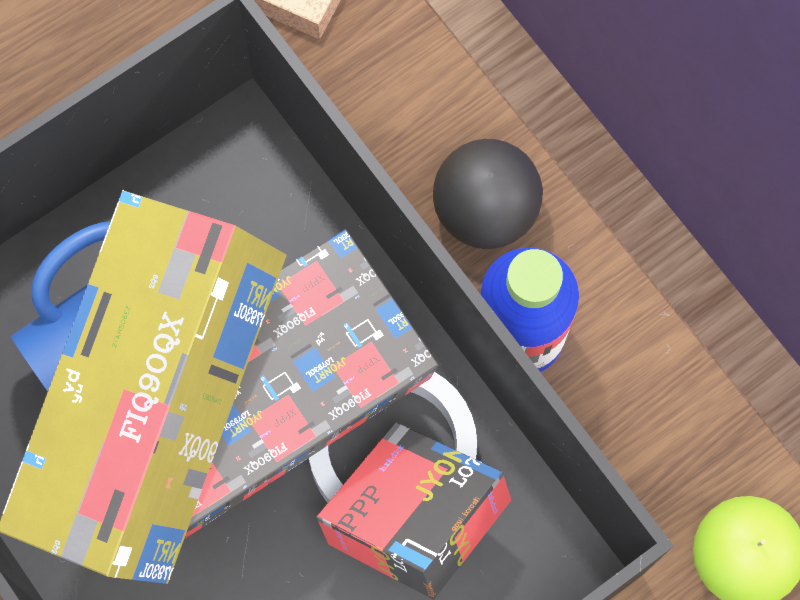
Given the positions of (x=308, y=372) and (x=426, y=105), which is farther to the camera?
(x=426, y=105)

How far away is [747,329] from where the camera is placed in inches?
81.05

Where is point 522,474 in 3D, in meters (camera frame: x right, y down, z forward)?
(0.073, 0.104, 1.077)

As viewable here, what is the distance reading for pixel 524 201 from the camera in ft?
3.50

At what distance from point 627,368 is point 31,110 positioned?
408 millimetres

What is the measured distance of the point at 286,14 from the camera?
114.2 centimetres

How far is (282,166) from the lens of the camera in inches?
44.46

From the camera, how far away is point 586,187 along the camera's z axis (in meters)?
2.10

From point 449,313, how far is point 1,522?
0.29m

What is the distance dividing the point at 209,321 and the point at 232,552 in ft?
0.66

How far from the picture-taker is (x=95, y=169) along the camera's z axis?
1.11 m

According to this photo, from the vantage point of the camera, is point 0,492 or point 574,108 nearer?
point 0,492

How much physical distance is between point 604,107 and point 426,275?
1079mm

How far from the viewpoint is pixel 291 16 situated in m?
1.14

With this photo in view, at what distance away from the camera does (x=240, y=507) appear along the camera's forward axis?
107.0cm

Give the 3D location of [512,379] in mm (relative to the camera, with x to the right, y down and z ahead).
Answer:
(63, 45, 1016)

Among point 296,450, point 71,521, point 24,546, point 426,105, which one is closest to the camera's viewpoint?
point 71,521
